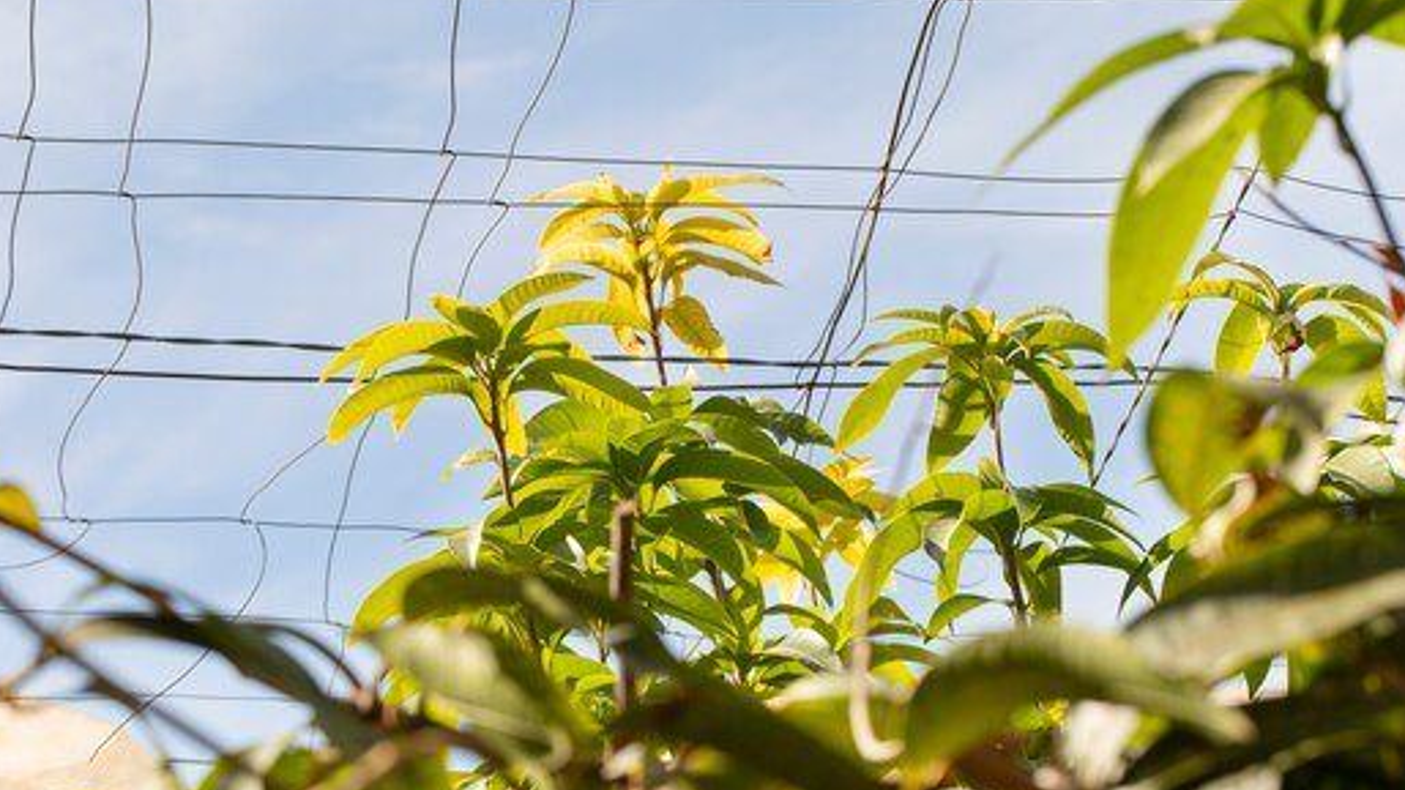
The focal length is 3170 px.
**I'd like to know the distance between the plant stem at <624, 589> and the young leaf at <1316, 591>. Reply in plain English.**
Approximately 1.6 ft.

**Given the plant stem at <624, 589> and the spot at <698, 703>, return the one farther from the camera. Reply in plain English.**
The plant stem at <624, 589> is further away.

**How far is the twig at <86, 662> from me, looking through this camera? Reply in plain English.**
Maybe 4.5 ft.

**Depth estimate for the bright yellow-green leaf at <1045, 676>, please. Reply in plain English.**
Around 4.2 ft.

